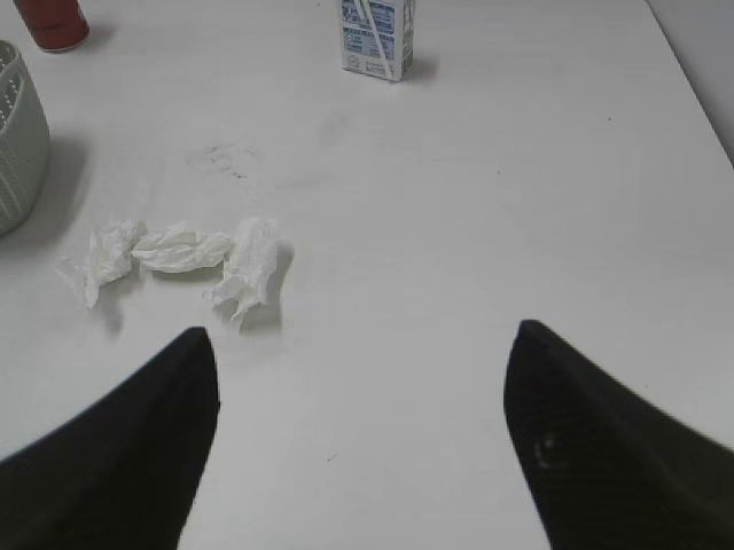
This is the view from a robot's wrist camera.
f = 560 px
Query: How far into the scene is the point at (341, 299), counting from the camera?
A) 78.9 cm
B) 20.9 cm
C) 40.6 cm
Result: C)
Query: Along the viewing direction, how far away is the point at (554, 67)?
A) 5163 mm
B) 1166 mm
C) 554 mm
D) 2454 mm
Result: C)
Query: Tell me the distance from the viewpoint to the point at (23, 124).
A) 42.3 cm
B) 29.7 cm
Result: A)
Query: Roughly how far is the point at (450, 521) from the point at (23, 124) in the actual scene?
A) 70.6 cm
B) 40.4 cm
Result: B)
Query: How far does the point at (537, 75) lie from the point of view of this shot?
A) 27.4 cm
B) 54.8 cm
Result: B)
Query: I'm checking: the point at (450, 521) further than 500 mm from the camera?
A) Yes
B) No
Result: B)
